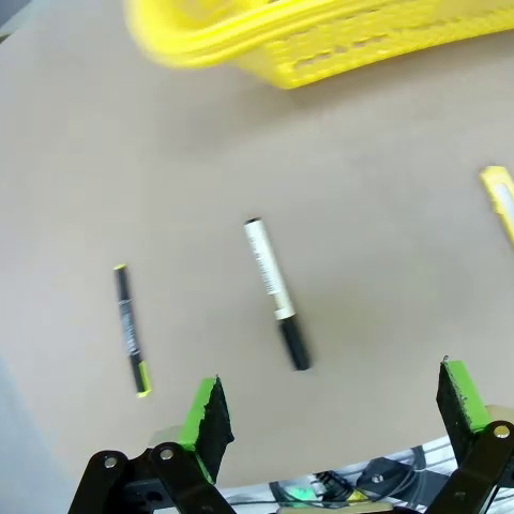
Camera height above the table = 32cm
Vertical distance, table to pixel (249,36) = 19cm
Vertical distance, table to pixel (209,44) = 19cm
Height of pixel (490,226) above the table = 0cm
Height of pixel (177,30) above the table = 19cm
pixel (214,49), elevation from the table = 19cm
